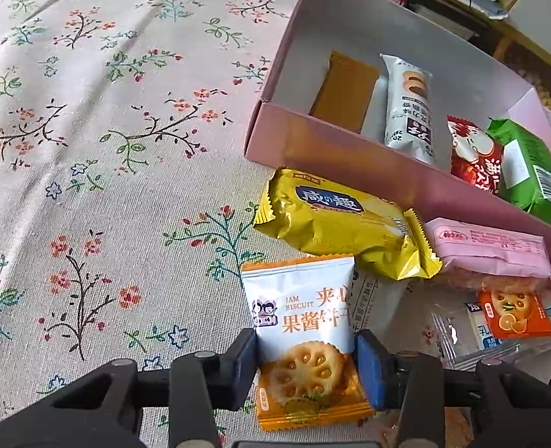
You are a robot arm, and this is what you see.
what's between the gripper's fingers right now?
an orange and white jam biscuit packet
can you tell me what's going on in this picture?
a black gripper is at a small snack packet on a flowery tablecloth, with more wrapped snacks lying around and inside a pink box.
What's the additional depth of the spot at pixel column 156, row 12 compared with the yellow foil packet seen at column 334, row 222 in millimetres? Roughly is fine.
102
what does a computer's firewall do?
filters network traffic
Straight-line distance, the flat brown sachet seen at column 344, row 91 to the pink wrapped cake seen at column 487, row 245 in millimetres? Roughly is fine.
137
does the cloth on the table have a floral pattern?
yes, it has little flowers and branches printed on it.
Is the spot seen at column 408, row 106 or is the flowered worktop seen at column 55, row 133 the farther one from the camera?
spot seen at column 408, row 106
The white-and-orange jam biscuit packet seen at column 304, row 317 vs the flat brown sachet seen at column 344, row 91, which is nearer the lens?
white-and-orange jam biscuit packet
